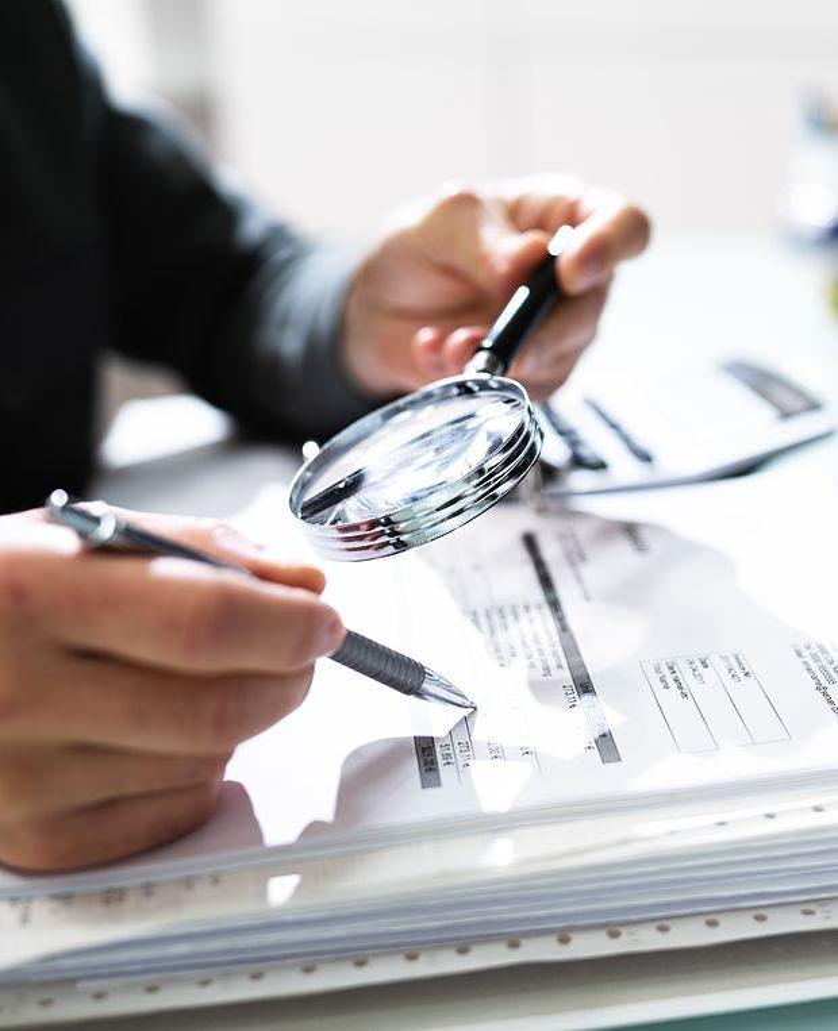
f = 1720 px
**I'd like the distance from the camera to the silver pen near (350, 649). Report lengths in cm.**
46.9 cm

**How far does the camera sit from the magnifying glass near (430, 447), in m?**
0.554 m

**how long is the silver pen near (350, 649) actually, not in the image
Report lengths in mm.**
128 mm

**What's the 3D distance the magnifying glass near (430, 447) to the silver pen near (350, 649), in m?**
0.105 m

